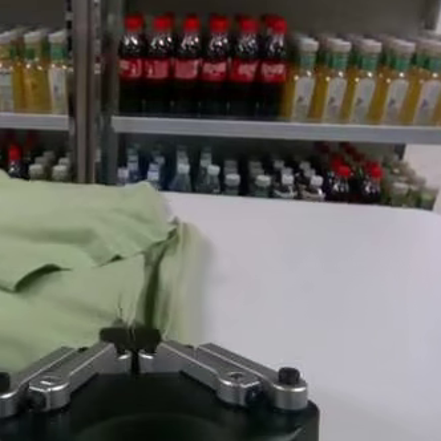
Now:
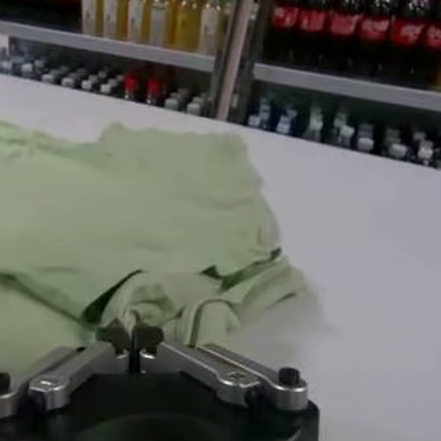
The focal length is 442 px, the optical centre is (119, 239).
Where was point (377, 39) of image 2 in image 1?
[219, 79]
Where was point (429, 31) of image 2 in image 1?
[262, 68]
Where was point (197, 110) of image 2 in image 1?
[64, 172]
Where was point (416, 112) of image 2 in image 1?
[270, 142]
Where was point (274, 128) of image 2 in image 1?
[144, 177]
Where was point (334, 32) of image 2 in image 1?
[179, 78]
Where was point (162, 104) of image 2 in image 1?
[26, 171]
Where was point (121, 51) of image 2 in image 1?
out of view
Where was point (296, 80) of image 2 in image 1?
[154, 127]
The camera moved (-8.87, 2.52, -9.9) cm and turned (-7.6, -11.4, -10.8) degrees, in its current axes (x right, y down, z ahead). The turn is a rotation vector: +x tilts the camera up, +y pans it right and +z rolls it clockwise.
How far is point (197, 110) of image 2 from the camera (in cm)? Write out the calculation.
Match in image 1: (64, 172)
Lens distortion: small
Without the rotation = (64, 172) rotated by (7.6, 11.4, 10.8) degrees = (171, 110)
Disparity in x = 171 - 197 = -26 px
Pixels from centre = 171 - 119 = 52 px
Depth = (focal length * move right - pixels from centre * move ahead) / disparity = (442 * (-8.87) - 52 * (-9.9)) / (-26) = (-3920.54 - (-514.8)) / (-26) = -3405.74 / (-26) = 131.0 cm
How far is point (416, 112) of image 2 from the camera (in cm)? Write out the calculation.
Match in image 1: (270, 142)
Lens distortion: small
Without the rotation = (270, 142) rotated by (7.6, 11.4, 10.8) degrees = (409, 109)
Disparity in x = 409 - 416 = -7 px, too small to triangulate
Depth by eye ~ 128.9 cm
